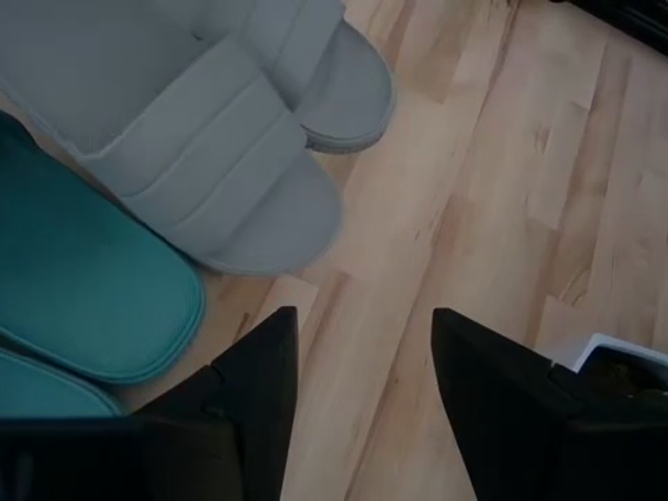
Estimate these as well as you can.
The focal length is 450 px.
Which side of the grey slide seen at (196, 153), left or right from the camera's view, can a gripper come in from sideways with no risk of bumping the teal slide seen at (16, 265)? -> right
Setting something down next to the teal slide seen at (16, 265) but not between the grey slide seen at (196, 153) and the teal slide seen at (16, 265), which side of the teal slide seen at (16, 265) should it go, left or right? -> left
